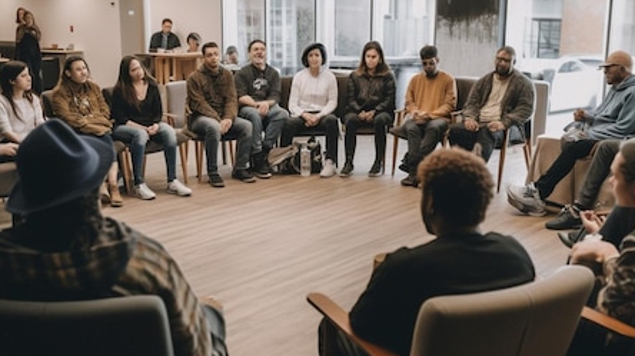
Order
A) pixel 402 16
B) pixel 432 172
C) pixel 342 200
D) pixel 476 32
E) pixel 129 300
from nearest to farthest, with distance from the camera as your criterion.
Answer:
pixel 129 300, pixel 432 172, pixel 342 200, pixel 476 32, pixel 402 16

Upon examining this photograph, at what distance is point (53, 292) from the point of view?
1.67 metres

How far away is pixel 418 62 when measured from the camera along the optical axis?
11.4 meters

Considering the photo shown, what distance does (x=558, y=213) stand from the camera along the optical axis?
567 centimetres

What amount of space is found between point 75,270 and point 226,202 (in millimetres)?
4301

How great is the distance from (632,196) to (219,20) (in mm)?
10610

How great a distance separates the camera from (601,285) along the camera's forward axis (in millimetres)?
2454

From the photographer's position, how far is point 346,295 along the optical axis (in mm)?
3901

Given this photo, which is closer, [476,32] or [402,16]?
[476,32]

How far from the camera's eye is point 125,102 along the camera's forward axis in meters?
6.14

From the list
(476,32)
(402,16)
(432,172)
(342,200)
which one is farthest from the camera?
(402,16)

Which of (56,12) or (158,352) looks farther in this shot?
(56,12)

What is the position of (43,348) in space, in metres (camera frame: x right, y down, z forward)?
(-0.63, 0.39, 1.65)

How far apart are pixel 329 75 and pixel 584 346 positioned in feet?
16.8

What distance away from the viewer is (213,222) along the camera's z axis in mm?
5343

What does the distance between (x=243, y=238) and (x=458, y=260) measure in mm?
3251

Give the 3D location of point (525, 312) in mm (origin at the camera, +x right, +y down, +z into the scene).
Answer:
(494, 320, 1742)

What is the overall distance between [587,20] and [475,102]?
3957 mm

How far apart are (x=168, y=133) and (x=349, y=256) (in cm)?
241

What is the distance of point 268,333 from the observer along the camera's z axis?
11.2 feet

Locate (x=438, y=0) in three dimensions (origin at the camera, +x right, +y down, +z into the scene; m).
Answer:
(1.49, -2.18, 9.10)

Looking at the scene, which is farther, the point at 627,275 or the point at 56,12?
the point at 56,12

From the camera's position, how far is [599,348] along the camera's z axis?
223 cm
